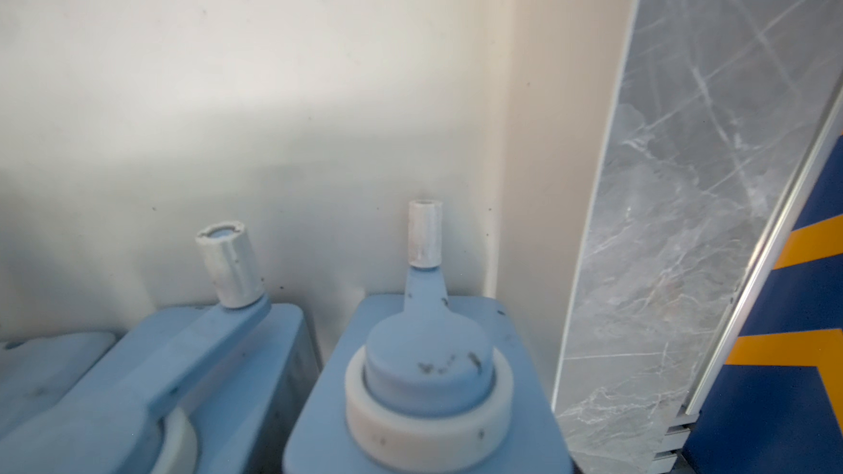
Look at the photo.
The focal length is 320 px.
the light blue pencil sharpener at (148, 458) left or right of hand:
left
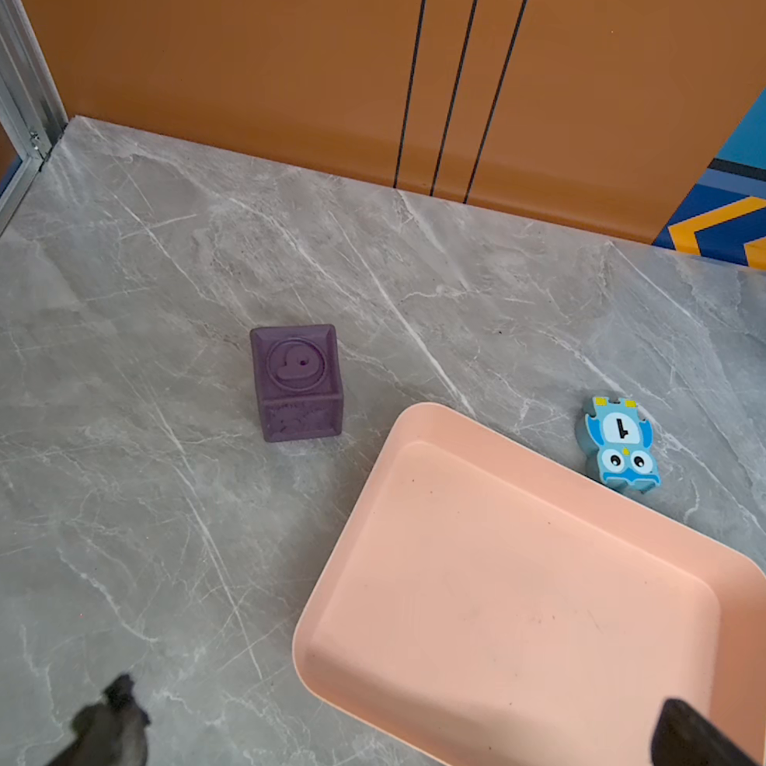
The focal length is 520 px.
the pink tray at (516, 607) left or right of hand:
right
